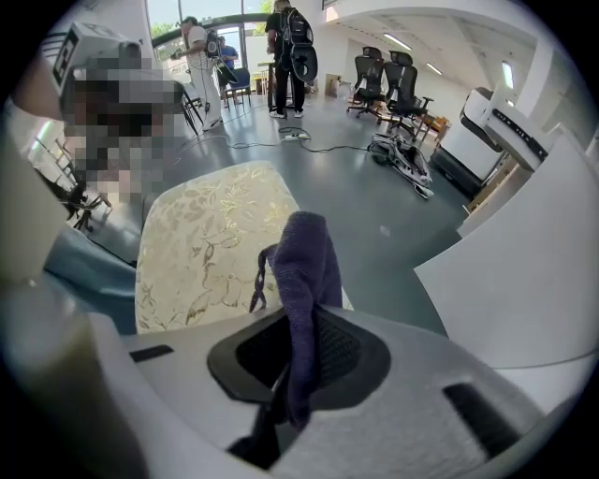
How far away from the viewer does the cloth near (304, 267) sit? Spell it out.
Answer:
Nine centimetres
Quick one: how much further out is the point at (299, 116) than the seat near (211, 244)? Spell it out.
Answer:
One hundred forty-nine centimetres
Now find how far the seat near (211, 244) is from the point at (216, 126). Spell it out.
Answer:
Two hundred thirty-three centimetres
Which of the two, the point at (417, 269) or the point at (282, 136), is further from the camera?
Answer:
The point at (282, 136)
From the camera's point of view, which is nearer: the point at (183, 247) or the point at (283, 169)?
Answer:
The point at (183, 247)
Compared to the point at (309, 233), how much farther from the lens is the point at (216, 126)? Spell it out.
Answer:
One hundred forty-three centimetres
